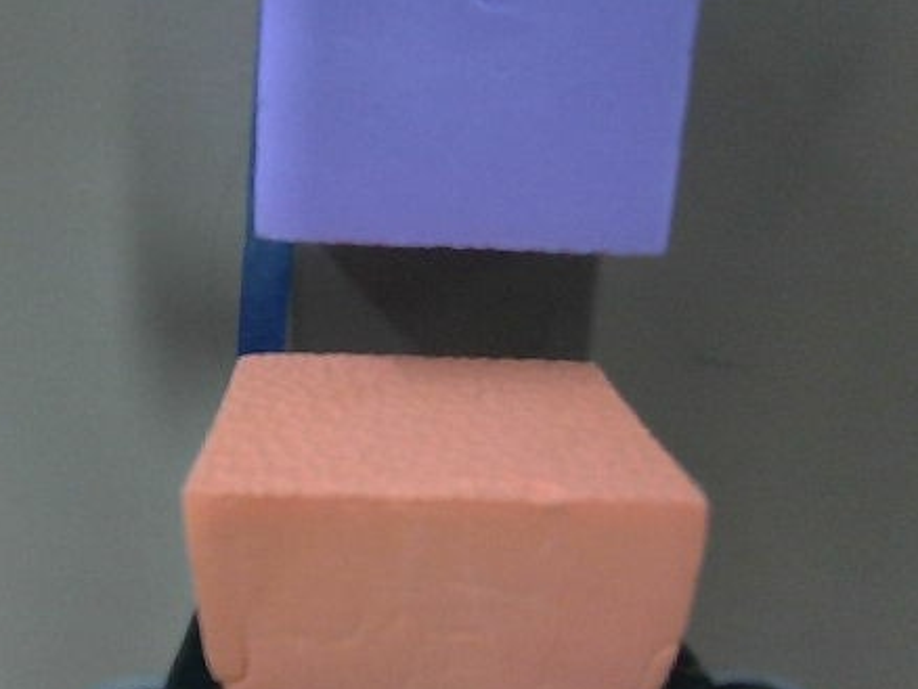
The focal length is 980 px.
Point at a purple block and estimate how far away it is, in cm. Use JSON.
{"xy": [476, 40], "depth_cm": 13.1}
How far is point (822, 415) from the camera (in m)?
0.205
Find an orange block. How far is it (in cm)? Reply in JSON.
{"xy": [445, 549], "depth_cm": 10.7}
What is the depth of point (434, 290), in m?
0.201
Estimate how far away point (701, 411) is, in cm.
20.6
